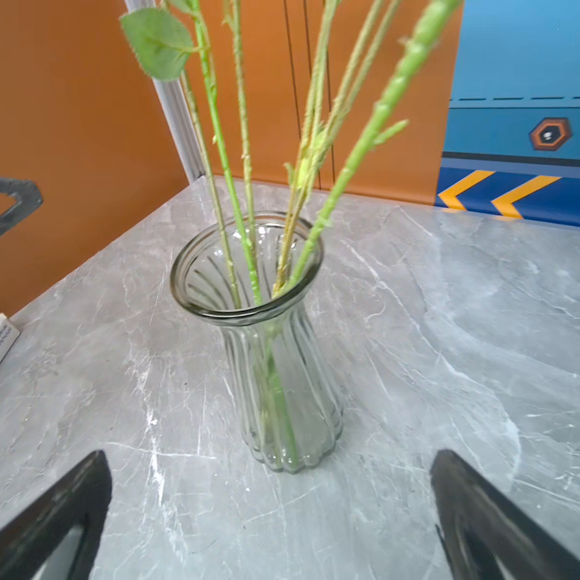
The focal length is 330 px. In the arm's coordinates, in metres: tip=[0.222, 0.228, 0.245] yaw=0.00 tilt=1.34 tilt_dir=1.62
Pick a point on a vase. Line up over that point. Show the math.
Vase: at (269, 352)
Spot straight below the gripper: below the image
Error right in the image ≈ -0.014 m
Error up in the image ≈ 0.099 m
Image right, in the arm's axes = (cos(yaw), sin(yaw)) = (cos(0.00), sin(0.00)) = (1.000, 0.000)
Image up, in the arm's axes = (-sin(yaw), cos(yaw)) = (0.000, 1.000)
Move = error right · image right + error up · image up = -0.014 · (1.000, 0.000) + 0.099 · (0.000, 1.000) = (-0.014, 0.099) m
New position = tip + move = (0.222, 0.228) + (-0.014, 0.099) = (0.208, 0.327) m
Length of the move = √((-0.014)² + 0.099²) = 0.100 m
Lined up before the move (within 0.02 m)? 0.100 ≥ 0.02, so no
